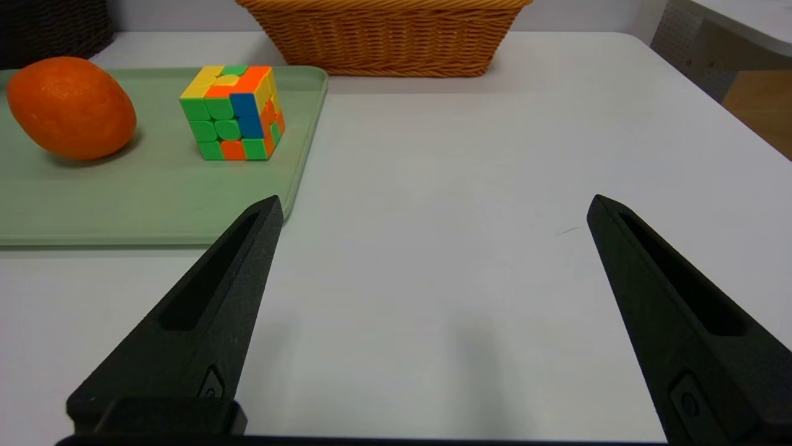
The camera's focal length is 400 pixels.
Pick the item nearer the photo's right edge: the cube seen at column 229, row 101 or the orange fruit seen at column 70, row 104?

the cube

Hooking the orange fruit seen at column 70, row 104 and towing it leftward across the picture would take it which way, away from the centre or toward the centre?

away from the centre

